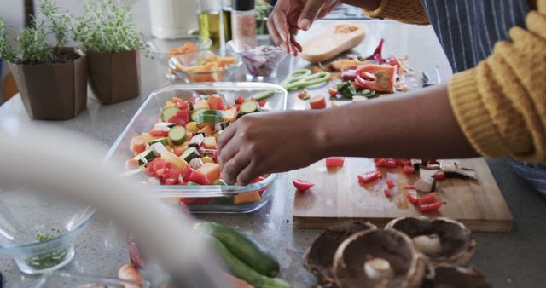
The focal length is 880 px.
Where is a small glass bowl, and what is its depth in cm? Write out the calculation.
Position in the image: (203, 74)
Opposite edges: (170, 68), (240, 65)
Size in the image = √((240 - 170)² + (68 - 65)²) = 70 px
True size ≈ 12.2 cm
Depth = focal length × true size / size in the image = 880 × 12.2 / 70 = 153.4 cm
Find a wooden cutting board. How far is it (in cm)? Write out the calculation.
Position in the image: (383, 209)
Opposite edges: (296, 193), (504, 200)
Size in the image = √((504 - 296)² + (200 - 193)²) = 208 px
True size ≈ 27.4 cm
Depth = focal length × true size / size in the image = 880 × 27.4 / 208 = 115.9 cm
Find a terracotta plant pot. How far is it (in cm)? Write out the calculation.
Position in the image: (53, 88)
Opposite edges: (19, 90), (86, 85)
Size in the image = √((86 - 19)² + (90 - 85)²) = 67 px
True size ≈ 10.7 cm
Depth = focal length × true size / size in the image = 880 × 10.7 / 67 = 140.5 cm
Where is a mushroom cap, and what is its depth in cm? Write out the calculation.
Position in the image: (446, 234)
Opposite edges: (394, 219), (473, 251)
Size in the image = √((473 - 394)² + (251 - 219)²) = 85 px
True size ≈ 9.8 cm
Depth = focal length × true size / size in the image = 880 × 9.8 / 85 = 101.5 cm
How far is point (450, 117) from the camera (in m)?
0.93
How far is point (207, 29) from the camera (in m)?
1.74
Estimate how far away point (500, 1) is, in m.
1.03
